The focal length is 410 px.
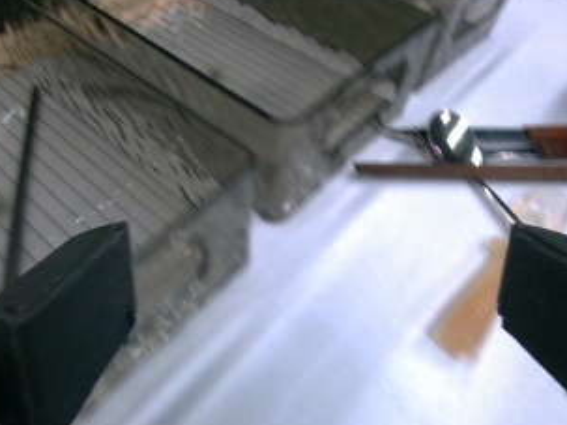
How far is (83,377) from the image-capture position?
2.80 inches

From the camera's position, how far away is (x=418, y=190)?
0.26 meters

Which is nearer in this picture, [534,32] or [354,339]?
[354,339]

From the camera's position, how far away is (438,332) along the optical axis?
0.20 meters

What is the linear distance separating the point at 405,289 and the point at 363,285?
22 mm

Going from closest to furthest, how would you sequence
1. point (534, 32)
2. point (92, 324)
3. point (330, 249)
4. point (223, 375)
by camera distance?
point (92, 324) < point (223, 375) < point (330, 249) < point (534, 32)

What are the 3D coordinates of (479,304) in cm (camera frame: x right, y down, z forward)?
(9.7, 4.5, 20.1)

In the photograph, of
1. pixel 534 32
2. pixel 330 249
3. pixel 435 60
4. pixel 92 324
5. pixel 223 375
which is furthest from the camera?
pixel 534 32

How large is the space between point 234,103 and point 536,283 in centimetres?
14.3

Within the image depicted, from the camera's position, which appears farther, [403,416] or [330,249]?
[330,249]

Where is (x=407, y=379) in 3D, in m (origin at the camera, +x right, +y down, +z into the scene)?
(0.058, 0.079, 0.191)

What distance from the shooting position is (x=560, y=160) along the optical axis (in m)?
0.29

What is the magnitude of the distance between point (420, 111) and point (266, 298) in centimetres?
19.5

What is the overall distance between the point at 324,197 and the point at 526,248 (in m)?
0.17

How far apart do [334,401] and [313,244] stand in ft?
0.27

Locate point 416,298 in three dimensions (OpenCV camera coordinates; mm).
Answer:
(71, 46, 217)

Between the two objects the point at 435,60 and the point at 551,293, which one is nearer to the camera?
the point at 551,293

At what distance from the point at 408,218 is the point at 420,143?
0.208 feet

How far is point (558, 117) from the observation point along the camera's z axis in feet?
1.06

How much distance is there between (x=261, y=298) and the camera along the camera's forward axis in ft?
0.69

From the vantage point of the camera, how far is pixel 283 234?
0.23 meters

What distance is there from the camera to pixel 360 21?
1.001ft

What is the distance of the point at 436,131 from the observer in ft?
0.90
